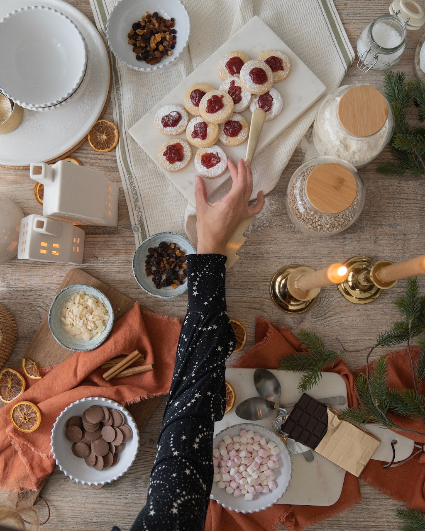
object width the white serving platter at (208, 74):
6.6 inches.
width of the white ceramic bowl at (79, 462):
5.3 inches.
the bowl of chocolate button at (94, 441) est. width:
5.3 inches.
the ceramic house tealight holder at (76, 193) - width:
3.2 inches.
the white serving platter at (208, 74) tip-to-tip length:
11.4 inches.
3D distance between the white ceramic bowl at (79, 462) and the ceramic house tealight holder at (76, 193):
16.3 inches.
